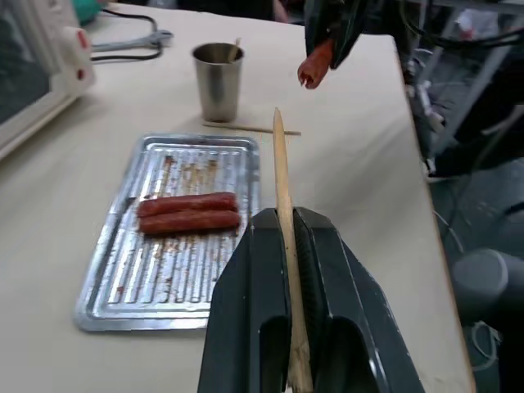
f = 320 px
The width of the steel cup at (217, 81) is 52 millimetres.
In the real world, the longest dimension of the steel cup at (217, 81) is about 98 millimetres.
The distance separating the steel cup at (217, 81) and the loose skewer at (250, 128) is roughly 72 millimetres.
